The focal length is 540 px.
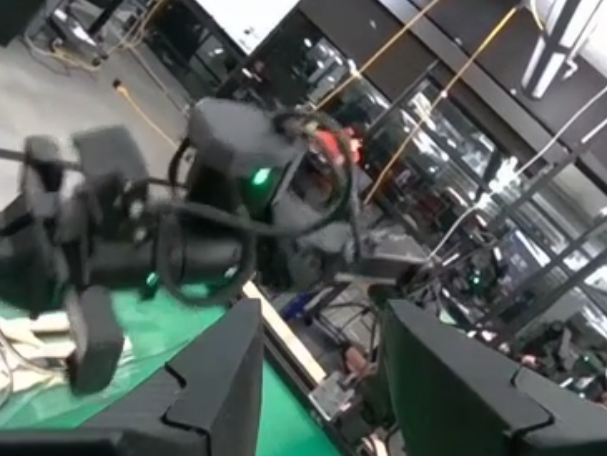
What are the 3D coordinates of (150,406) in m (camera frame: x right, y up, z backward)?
(-0.018, -0.021, -0.063)

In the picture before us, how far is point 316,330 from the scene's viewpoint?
298.2 centimetres

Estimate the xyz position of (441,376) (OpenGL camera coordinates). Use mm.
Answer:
(20, -21, -78)

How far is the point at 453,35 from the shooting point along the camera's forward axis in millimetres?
4617

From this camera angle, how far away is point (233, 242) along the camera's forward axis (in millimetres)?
356

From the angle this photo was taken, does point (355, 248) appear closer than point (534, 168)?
Yes

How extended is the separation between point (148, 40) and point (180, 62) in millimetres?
433

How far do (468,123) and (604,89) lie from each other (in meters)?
1.068

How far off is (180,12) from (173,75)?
0.609 metres

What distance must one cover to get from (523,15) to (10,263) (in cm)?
500.7

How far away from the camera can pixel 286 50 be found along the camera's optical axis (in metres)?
4.761

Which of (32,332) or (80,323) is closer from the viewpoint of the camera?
(80,323)

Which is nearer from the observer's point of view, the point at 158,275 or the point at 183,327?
the point at 158,275

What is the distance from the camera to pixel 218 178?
32.6 cm

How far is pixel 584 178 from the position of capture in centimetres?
439.0

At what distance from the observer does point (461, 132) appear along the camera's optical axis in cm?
457.5

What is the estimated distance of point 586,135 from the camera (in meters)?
4.396

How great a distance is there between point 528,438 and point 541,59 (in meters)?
3.803

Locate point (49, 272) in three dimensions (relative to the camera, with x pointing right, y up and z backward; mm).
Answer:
(-144, -25, -297)

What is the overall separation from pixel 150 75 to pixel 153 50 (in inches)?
12.49

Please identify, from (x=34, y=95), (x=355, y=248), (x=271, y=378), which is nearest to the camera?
(x=355, y=248)

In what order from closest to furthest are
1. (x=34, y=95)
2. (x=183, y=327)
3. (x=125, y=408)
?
(x=125, y=408) → (x=183, y=327) → (x=34, y=95)

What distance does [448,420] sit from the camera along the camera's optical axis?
77mm
